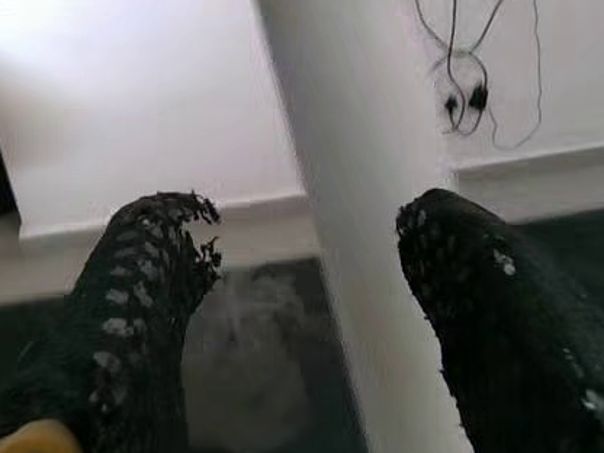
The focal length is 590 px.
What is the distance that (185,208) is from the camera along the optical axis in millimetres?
91

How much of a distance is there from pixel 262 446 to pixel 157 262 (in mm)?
206

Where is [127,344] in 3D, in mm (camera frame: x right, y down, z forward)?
(-19, 13, 63)

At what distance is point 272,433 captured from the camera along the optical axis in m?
0.268

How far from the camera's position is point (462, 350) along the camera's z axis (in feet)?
0.261

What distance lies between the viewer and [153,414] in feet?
0.216

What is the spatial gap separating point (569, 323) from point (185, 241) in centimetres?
5.1

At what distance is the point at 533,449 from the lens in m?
0.067

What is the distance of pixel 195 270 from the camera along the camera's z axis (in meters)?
0.089

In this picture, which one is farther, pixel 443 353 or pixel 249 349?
pixel 249 349

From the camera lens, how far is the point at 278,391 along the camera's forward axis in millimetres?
286

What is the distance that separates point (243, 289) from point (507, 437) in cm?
28.1

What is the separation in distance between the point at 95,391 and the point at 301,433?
22.3 cm

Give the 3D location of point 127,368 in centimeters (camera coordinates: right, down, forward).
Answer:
(-1.8, 1.5, 6.2)

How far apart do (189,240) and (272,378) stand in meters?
0.216

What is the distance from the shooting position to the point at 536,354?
66 millimetres

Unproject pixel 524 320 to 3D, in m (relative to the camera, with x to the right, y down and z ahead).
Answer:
(0.025, 0.010, 0.069)

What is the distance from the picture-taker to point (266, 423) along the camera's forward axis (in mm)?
272
